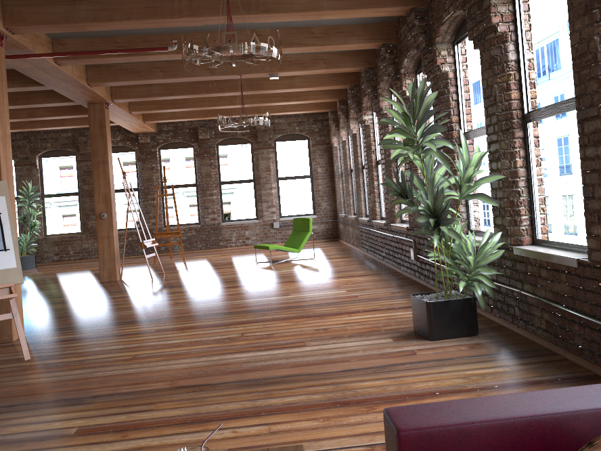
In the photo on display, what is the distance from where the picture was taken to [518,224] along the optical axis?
15.7ft

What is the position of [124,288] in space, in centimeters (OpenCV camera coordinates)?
(-271, 97, 939)

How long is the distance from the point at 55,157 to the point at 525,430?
15.3 metres

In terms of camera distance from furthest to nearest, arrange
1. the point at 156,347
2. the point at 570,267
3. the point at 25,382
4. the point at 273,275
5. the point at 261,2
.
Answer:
the point at 273,275, the point at 261,2, the point at 156,347, the point at 25,382, the point at 570,267

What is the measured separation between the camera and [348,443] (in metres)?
3.00

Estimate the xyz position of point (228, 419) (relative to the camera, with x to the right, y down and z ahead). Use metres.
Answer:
(-0.40, 1.09, 3.46)

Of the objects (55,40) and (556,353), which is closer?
(556,353)

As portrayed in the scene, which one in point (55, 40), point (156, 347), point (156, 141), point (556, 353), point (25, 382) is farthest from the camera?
point (156, 141)

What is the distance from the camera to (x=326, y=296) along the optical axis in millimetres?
7237

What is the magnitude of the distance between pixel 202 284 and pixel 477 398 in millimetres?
7653

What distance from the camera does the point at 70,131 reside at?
49.0ft

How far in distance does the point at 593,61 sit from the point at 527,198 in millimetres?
1535

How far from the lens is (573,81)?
3630 millimetres

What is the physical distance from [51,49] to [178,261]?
6.53 metres

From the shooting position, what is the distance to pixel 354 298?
6.95 m

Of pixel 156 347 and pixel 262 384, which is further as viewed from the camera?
pixel 156 347

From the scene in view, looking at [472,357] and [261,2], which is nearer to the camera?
[472,357]

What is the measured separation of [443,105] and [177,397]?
4.02m

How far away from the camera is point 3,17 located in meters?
5.91

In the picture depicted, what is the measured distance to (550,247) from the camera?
445 cm

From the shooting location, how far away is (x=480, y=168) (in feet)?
18.9

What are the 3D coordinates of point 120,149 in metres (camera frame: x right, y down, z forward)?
(-4.58, -1.94, 15.22)

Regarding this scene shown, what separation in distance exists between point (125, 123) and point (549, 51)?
1046 centimetres
